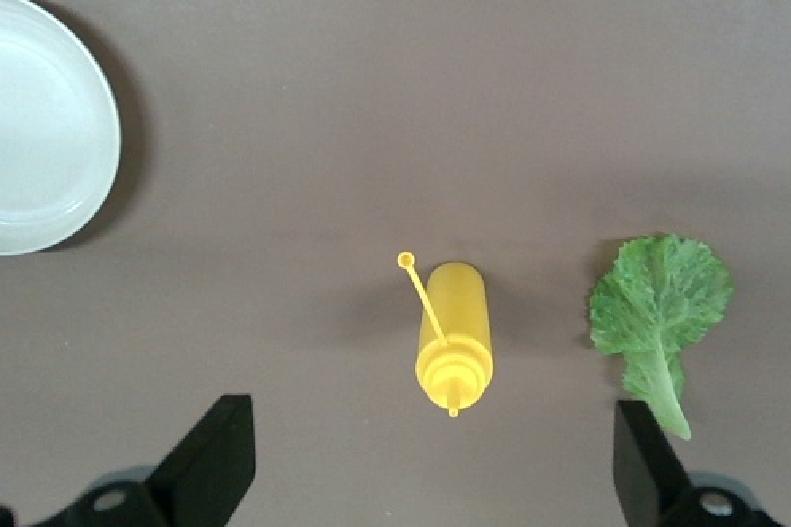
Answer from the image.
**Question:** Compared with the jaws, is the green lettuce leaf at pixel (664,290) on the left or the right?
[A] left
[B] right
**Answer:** B

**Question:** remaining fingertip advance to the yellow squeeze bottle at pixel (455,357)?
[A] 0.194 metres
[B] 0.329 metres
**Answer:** A

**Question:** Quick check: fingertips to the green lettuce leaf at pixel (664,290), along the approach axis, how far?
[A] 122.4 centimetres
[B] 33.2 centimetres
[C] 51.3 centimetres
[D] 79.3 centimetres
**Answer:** B

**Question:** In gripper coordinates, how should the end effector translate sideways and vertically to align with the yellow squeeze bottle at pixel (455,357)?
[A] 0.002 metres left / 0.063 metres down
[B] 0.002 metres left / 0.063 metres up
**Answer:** A

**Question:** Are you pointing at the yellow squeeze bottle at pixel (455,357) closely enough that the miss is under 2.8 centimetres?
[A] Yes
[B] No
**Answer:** B

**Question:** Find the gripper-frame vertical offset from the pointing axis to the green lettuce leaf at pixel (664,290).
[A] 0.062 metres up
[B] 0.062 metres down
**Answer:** B

